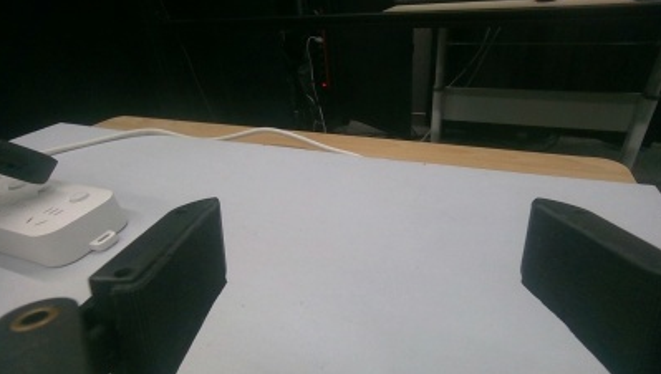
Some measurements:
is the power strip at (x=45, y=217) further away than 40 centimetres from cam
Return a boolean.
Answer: false
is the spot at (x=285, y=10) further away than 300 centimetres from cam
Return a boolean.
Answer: false
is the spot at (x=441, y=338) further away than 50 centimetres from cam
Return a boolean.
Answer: false
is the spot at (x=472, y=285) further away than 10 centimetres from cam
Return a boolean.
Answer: true
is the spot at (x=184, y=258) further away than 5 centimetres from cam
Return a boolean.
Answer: true
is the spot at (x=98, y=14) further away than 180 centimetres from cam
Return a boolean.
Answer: false
